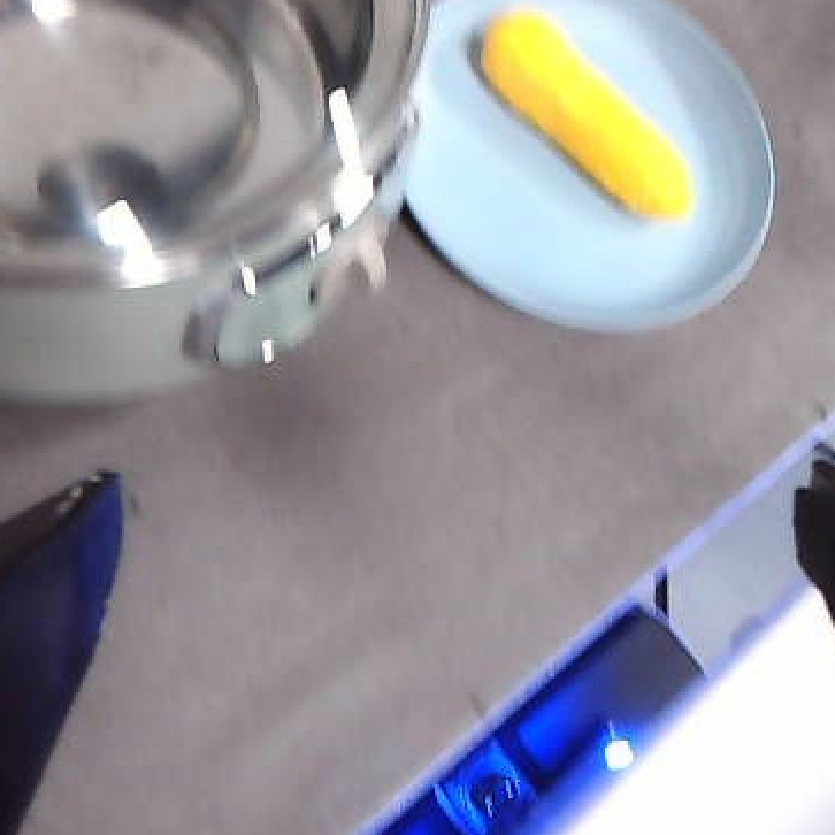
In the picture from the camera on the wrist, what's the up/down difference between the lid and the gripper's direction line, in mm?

up by 26 millimetres

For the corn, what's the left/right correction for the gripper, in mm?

right by 59 millimetres

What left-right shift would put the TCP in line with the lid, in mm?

left by 172 millimetres

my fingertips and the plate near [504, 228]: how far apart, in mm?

370 millimetres

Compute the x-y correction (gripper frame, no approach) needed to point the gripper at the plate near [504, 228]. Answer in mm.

right by 20 millimetres, then down by 76 millimetres

